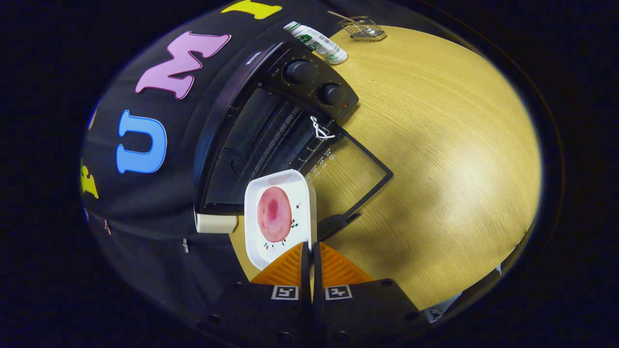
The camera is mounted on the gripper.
From this vantage point, how far off is the surface at <388, 160>?
21.7 cm
Where in the image can you see the wooden worktop?
<435, 159>
is the surface at <353, 146> further away than 20 cm from cam
True or false?
true
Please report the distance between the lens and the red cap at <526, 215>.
no red cap in view
Where in the image can you see the white plate?
<279, 217>
